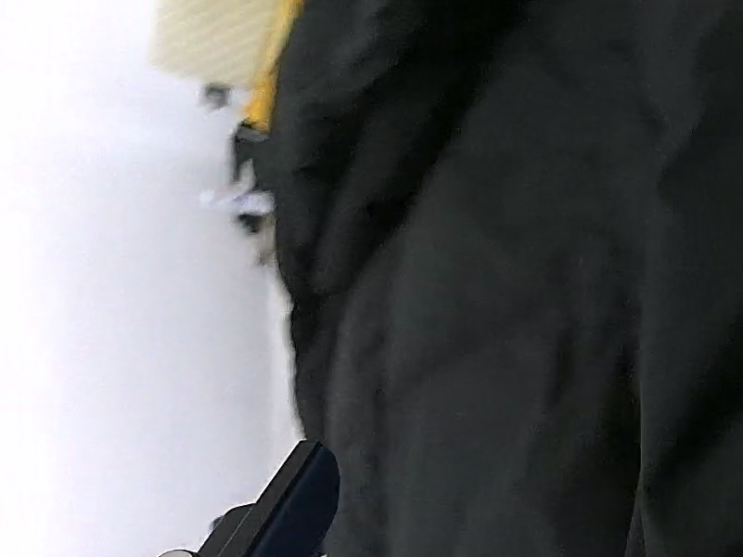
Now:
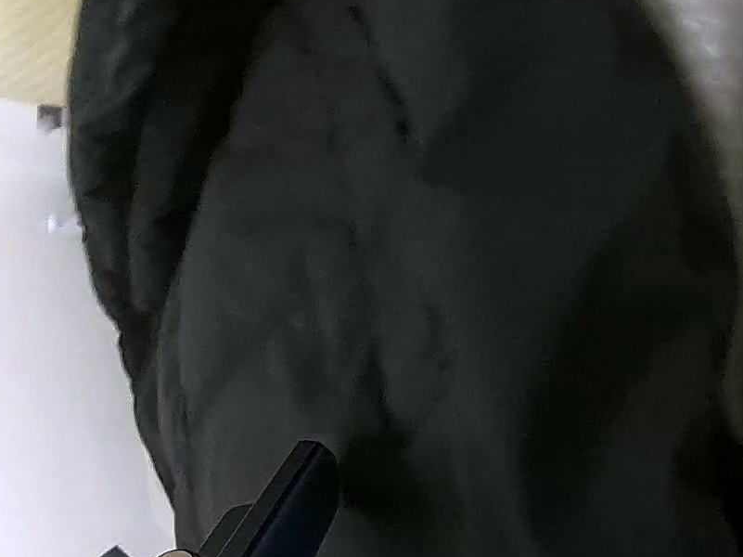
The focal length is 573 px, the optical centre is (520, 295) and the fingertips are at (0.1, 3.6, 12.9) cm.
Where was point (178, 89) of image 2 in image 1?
[413, 86]
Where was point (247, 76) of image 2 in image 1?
[485, 85]
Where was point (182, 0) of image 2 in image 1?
[430, 5]
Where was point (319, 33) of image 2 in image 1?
[573, 59]
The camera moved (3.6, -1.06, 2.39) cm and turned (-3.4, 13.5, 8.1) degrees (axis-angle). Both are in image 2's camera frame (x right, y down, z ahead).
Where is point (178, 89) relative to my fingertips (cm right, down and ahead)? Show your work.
Same point in image 1: (413, 86)
Lens distortion: too large to triangulate
Depth by eye ≈ 24.5 cm
Right of the camera ≈ -17.8 cm
Down from the camera ≈ -10.7 cm
Offset = (right, down, depth) - fingertips = (-17.8, -10.7, 24.5) - (0.1, 3.6, 12.9) = (-17.9, -14.3, 11.6) cm
Between the fingers? no
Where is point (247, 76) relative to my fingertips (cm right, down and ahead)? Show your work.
Same point in image 1: (485, 85)
Lens distortion: too large to triangulate
Depth by eye ≈ 24.7 cm
Right of the camera ≈ -13.6 cm
Down from the camera ≈ -10.9 cm
Offset = (right, down, depth) - fingertips = (-13.6, -10.9, 24.7) - (0.1, 3.6, 12.9) = (-13.7, -14.5, 11.8) cm
Between the fingers? no
